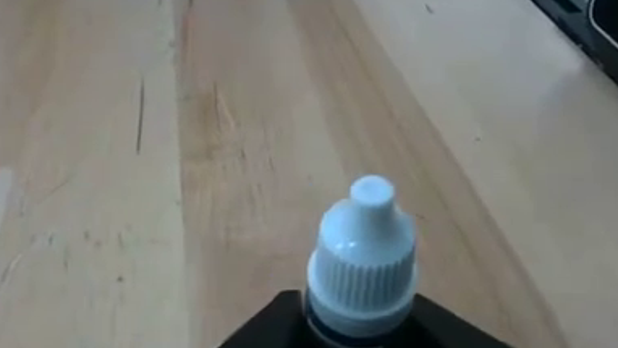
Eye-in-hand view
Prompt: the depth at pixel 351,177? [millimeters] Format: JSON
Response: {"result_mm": 137}

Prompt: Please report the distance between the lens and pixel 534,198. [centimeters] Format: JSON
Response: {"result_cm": 13.1}

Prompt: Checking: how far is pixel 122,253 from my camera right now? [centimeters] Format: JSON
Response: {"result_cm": 12.0}

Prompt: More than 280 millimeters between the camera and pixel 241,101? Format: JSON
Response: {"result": false}

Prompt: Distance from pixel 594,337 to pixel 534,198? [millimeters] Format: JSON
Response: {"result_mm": 38}

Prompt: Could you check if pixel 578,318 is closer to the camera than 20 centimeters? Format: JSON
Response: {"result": true}

